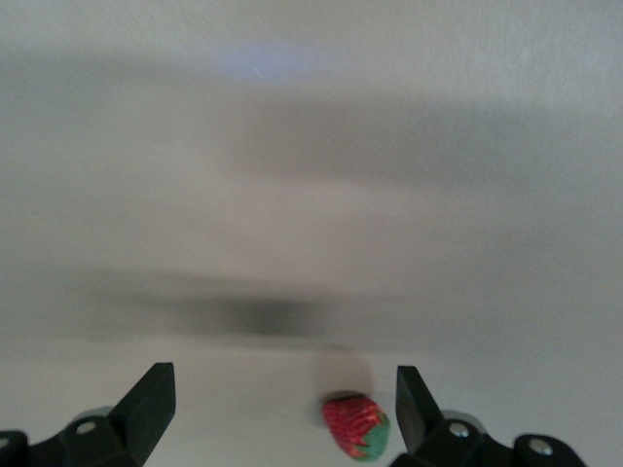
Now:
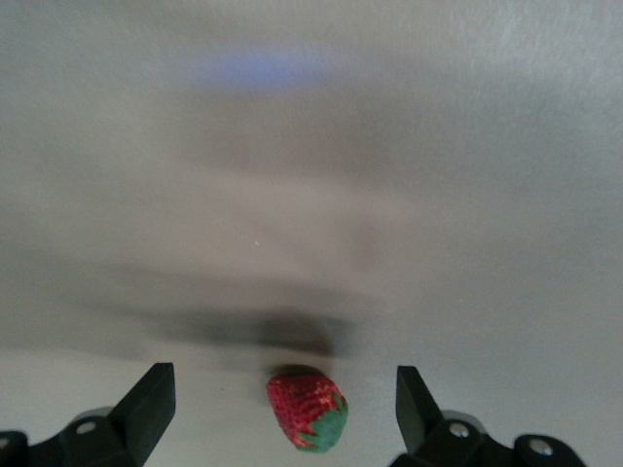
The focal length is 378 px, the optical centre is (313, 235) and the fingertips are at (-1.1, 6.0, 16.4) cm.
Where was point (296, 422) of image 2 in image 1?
[351, 437]
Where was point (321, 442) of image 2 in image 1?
[372, 451]
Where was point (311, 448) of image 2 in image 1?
[364, 457]
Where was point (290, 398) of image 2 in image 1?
[343, 418]
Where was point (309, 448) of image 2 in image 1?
[362, 457]
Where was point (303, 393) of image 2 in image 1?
[353, 413]
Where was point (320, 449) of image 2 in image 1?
[372, 457]
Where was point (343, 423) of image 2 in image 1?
[387, 435]
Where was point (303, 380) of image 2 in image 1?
[351, 402]
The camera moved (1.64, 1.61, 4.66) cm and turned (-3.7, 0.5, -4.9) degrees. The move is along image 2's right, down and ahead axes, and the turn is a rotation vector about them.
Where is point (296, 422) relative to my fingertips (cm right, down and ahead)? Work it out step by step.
Match in image 1: (351, 437)
Lens distortion: small
With the camera's turn undone = (351, 437) rotated by (3.7, -0.5, 4.9) degrees = (331, 409)
Parallax in x = 331 - 296 = 35 px
Pixels from centre = 331 - 313 = 18 px
Depth = (focal length * move right - pixels from centre * move ahead) / parallax = (378 * 1.64 - 18 * 4.66) / 35 = (619.92 - 83.88) / 35 = 536.04 / 35 = 15.3 cm
Right of the camera = (x - centre x) * depth / focal length = (296 - 313) * 15.3 / 378 = -0.7 cm
Down from the camera = (y - centre y) * depth / focal length = (422 - 235) * 15.3 / 378 = 7.6 cm
From the fingertips = (right, down, depth) - fingertips = (-0.7, 7.6, 15.3) - (-1.1, 6.0, 16.4) = (0.4, 1.6, -1.1) cm
Would the fingertips close on that exact spot? maybe
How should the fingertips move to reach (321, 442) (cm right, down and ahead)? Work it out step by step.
Match in image 1: (372, 451)
Lens distortion: small
With the camera's turn undone = (372, 451) rotated by (3.7, -0.5, 4.9) degrees = (350, 423)
Parallax in x = 350 - 321 = 29 px
Pixels from centre = 350 - 313 = 37 px
Depth = (focal length * move right - pixels from centre * move ahead) / parallax = (378 * 1.64 - 37 * 4.66) / 29 = (619.92 - 172.42) / 29 = 447.5 / 29 = 15.4 cm
Right of the camera = (x - centre x) * depth / focal length = (321 - 313) * 15.4 / 378 = 0.3 cm
Down from the camera = (y - centre y) * depth / focal length = (442 - 235) * 15.4 / 378 = 8.4 cm
From the fingertips = (right, down, depth) - fingertips = (0.3, 8.4, 15.4) - (-1.1, 6.0, 16.4) = (1.4, 2.4, -1.0) cm
Would the fingertips close on that exact spot? no
